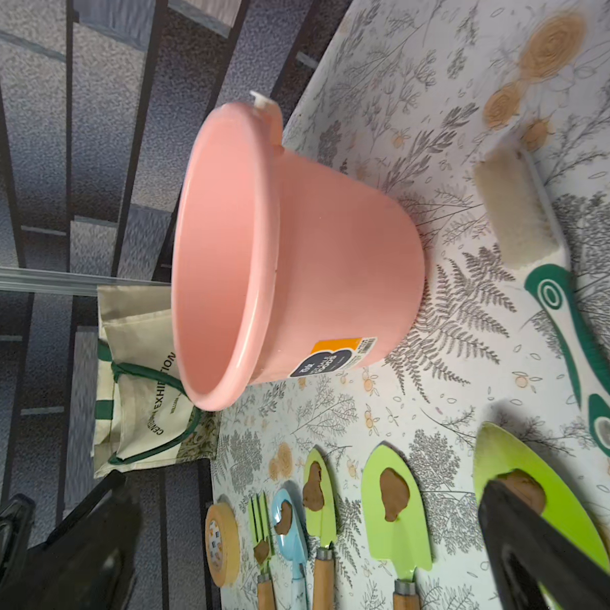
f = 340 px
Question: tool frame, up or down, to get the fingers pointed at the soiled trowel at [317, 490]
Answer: down

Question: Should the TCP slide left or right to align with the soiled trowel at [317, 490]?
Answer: right

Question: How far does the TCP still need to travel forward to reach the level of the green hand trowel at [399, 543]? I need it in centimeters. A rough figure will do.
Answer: roughly 13 centimeters

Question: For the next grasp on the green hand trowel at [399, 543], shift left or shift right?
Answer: right

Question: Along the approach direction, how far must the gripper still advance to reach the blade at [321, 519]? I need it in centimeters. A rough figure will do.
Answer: roughly 20 centimeters

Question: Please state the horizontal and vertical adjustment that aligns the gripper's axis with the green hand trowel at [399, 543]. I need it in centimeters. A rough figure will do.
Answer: 8 centimeters to the right / 23 centimeters down

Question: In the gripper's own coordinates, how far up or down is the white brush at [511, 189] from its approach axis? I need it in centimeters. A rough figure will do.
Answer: 5 centimeters up

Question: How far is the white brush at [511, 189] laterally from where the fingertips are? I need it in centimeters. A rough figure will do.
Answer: 13 centimeters to the right

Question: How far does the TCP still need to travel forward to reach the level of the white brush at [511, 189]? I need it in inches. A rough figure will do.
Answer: roughly 7 inches

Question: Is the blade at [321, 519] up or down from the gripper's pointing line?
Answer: down

